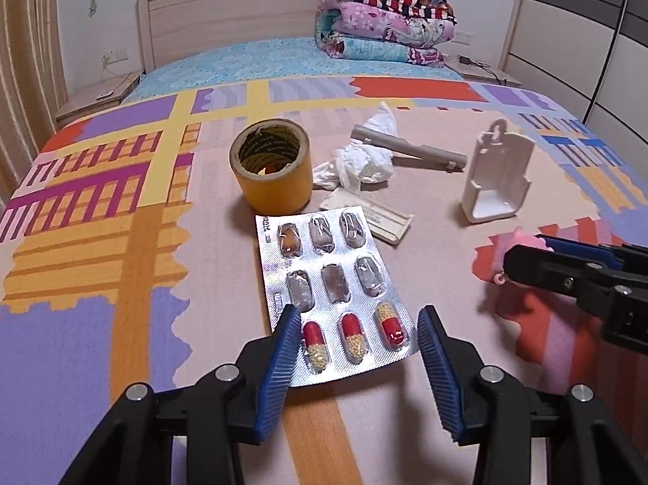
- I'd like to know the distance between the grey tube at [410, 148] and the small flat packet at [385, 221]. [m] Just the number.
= 0.073
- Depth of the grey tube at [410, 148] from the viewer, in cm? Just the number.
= 23.6
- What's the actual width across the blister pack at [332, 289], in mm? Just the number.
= 55
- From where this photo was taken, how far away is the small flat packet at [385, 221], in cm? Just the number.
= 19.9
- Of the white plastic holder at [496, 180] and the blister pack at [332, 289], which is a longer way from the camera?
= white plastic holder
